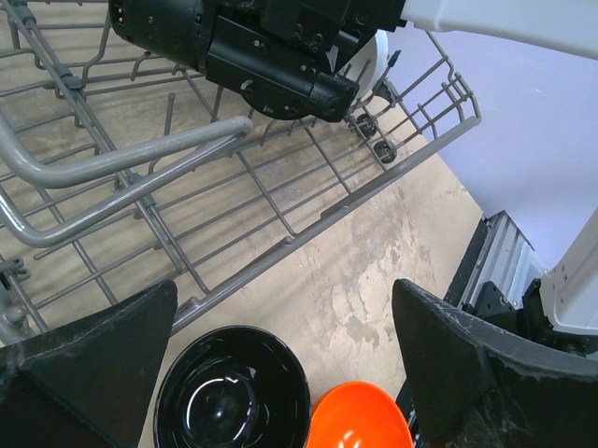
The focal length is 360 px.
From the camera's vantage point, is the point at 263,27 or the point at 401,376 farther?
the point at 401,376

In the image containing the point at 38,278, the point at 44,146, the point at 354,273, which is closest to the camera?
the point at 38,278

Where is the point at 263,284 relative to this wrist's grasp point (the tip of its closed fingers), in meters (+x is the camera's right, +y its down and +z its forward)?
(-0.032, 0.031, 0.211)

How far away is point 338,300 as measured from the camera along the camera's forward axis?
1.322 ft

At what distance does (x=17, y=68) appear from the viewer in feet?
1.010

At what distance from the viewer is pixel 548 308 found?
372 mm

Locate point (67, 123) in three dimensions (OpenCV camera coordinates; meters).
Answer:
(-0.207, -0.091, 0.315)

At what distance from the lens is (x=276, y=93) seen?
204mm

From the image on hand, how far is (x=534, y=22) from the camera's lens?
15.8 cm

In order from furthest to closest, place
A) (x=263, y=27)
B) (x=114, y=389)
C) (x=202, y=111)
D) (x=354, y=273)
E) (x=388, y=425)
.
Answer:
(x=354, y=273) > (x=202, y=111) > (x=388, y=425) > (x=263, y=27) > (x=114, y=389)

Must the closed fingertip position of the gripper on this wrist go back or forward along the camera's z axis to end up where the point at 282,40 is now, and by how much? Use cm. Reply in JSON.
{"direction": "forward", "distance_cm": 3.2}

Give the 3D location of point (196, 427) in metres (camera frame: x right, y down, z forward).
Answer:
(-0.079, 0.148, 0.264)

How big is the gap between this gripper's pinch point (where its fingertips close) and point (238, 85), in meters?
0.123

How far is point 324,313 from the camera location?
1.268ft

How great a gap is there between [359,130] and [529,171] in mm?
331

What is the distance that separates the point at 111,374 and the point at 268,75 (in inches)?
6.28

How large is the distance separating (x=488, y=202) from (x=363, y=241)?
37.5 cm

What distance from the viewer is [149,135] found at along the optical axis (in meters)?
0.353

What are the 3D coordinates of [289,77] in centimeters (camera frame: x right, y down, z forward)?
(-0.8, -8.1, 19.5)

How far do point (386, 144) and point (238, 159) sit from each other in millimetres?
253

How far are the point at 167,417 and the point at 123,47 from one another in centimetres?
35.6

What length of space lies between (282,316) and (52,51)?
1.062 feet

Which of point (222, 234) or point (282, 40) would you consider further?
point (222, 234)

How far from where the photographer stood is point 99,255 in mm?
288

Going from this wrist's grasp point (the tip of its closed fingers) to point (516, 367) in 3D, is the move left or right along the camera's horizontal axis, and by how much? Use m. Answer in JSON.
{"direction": "right", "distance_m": 0.046}

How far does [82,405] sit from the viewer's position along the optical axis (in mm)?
84

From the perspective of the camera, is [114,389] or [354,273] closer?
[114,389]
